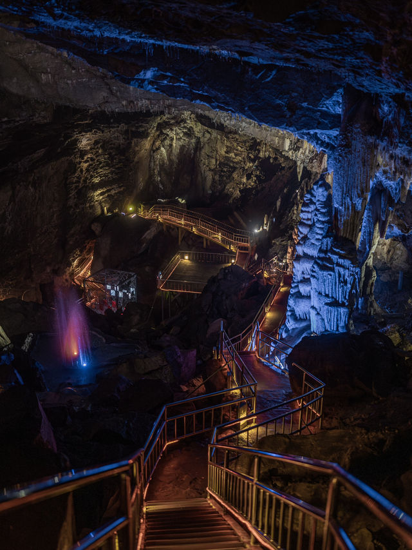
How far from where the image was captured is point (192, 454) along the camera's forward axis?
7.07 metres

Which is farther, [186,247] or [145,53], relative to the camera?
[186,247]

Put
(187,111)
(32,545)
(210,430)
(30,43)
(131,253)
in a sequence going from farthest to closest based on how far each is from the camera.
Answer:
1. (131,253)
2. (187,111)
3. (30,43)
4. (210,430)
5. (32,545)

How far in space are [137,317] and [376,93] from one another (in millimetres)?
14032

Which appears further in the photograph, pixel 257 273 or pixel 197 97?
pixel 257 273

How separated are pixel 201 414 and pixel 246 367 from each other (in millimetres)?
1506

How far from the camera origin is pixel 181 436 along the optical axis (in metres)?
7.17

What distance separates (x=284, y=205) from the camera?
81.8 feet

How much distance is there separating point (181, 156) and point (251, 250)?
24.5 ft

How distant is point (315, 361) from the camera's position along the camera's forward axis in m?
8.01

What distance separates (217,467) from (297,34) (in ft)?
21.7

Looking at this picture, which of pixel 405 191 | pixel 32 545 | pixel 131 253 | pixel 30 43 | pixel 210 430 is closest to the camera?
pixel 32 545

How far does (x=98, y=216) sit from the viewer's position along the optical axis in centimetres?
2350

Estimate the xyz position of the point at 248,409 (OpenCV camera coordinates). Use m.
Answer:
(0.93, 2.92, 8.53)

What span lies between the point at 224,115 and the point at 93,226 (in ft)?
32.1

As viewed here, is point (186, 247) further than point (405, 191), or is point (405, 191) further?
point (186, 247)

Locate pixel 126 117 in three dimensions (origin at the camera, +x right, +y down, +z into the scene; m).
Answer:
(-3.71, -7.34, 18.34)

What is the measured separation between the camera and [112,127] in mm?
18312

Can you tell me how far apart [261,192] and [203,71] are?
17.3 m

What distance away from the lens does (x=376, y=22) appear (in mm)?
5367

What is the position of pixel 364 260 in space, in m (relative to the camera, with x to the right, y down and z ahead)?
(4.70, -0.44, 11.69)

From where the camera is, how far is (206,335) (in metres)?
14.6

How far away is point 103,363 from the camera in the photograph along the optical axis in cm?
1357
